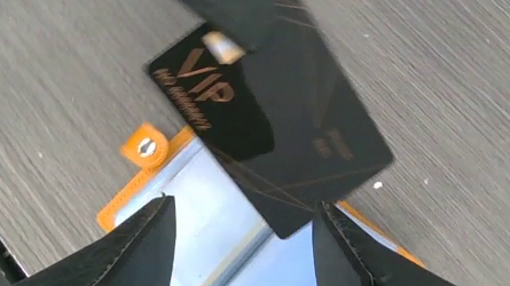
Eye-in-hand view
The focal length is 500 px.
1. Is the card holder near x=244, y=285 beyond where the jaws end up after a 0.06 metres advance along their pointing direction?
nope
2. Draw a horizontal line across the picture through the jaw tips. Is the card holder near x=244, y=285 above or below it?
below
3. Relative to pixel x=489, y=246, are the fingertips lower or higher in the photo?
higher
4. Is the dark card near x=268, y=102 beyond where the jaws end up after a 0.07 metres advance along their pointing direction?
nope
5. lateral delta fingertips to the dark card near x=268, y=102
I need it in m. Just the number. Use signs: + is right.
+0.009
